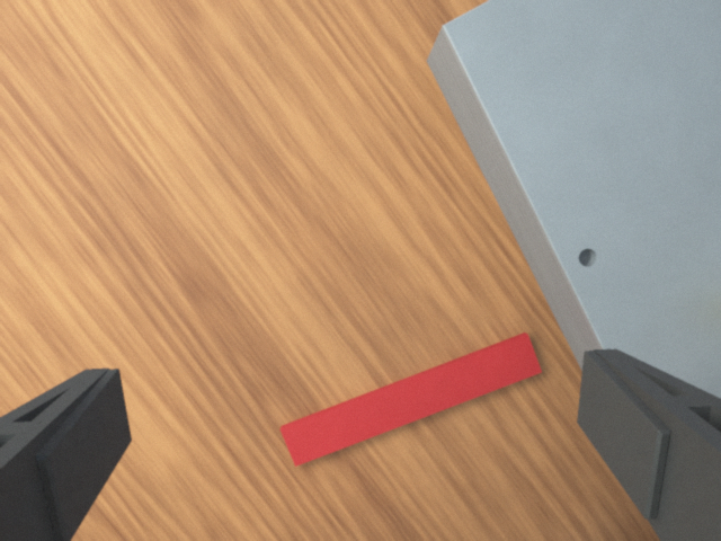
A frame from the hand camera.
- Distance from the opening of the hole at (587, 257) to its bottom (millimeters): 4
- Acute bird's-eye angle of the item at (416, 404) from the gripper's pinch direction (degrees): 19
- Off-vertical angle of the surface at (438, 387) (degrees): 90
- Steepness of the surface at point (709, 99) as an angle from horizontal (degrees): 0
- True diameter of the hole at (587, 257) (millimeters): 6
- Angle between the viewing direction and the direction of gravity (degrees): 5
